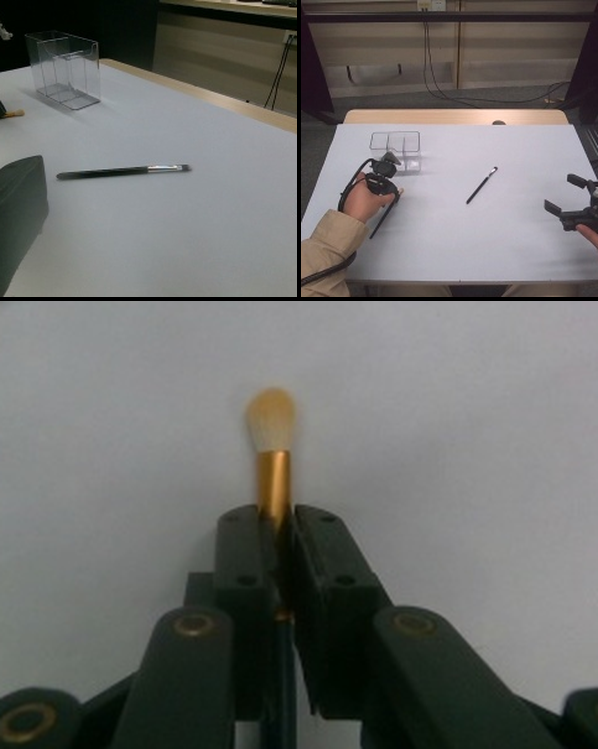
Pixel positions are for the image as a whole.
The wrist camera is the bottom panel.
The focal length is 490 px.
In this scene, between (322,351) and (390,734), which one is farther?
(322,351)

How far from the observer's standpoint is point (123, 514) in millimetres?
103

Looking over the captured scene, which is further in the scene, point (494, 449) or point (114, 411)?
point (494, 449)

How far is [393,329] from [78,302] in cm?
7.1

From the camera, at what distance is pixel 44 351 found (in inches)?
3.83

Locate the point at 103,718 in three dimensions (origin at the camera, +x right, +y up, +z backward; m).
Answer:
(-0.025, -0.025, -0.060)

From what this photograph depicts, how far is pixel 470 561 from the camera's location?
0.123 metres

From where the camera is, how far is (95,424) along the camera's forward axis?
101 mm

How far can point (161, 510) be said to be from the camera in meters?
0.105

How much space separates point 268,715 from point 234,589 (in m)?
0.035

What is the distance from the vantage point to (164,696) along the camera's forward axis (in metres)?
0.054

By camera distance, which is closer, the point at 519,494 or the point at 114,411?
the point at 114,411

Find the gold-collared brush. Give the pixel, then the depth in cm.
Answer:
[270, 453], 10.9 cm

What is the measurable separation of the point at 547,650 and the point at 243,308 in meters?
0.109

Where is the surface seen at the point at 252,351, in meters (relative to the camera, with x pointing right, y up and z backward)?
(-0.011, 0.039, -0.109)

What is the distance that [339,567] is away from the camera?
3.08 inches

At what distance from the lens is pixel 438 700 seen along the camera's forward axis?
58 mm

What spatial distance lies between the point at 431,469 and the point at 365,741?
66 mm
